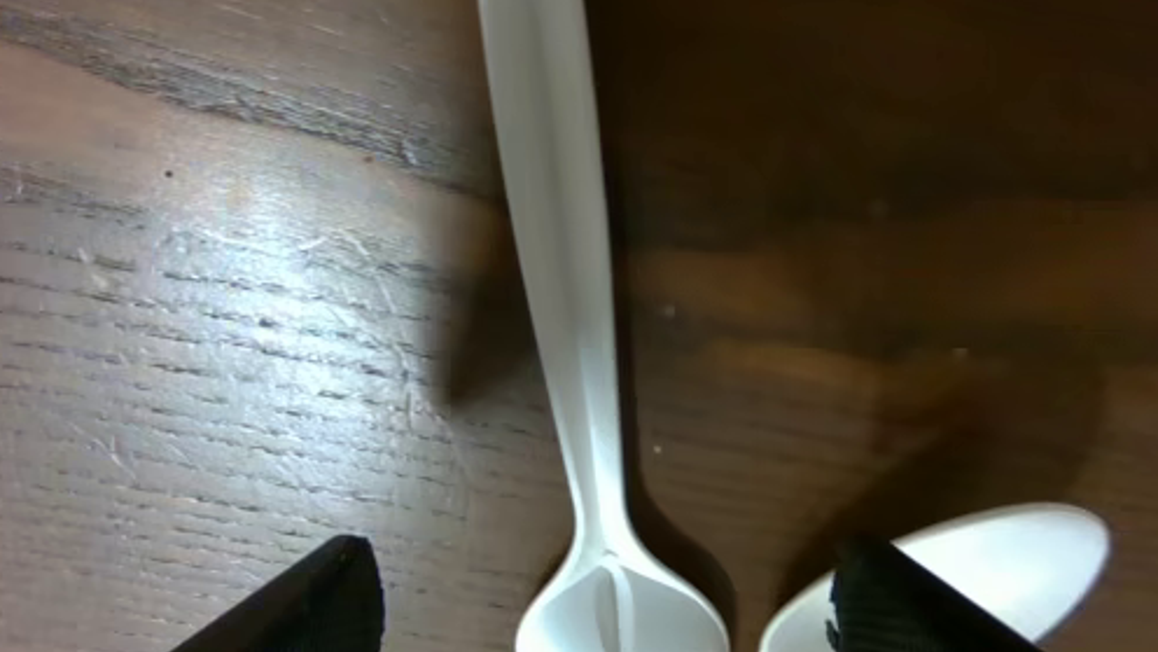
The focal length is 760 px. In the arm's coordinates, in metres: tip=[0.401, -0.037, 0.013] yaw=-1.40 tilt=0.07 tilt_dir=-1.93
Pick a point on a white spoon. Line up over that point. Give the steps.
White spoon: at (624, 643)
Where the gripper would land: (583, 472)
Error right in the image ≈ 0.007 m
Error up in the image ≈ -0.036 m
Image right, in the arm's axes = (cos(yaw), sin(yaw)) = (cos(-1.40), sin(-1.40)) = (0.170, -0.985)
Image up, in the arm's axes = (-sin(yaw), cos(yaw)) = (0.985, 0.170)
Move = error right × image right + error up × image up = 0.007 × (0.170, -0.985) + (-0.036) × (0.985, 0.170) = (-0.034, -0.013) m
Goal = tip + move = (0.401, -0.037) + (-0.034, -0.013) = (0.367, -0.050) m
Length of the move = √((-0.034)² + (-0.013)²) = 0.036 m
Lined up before the move (within 0.02 m)? 0.036 ≥ 0.02, so no
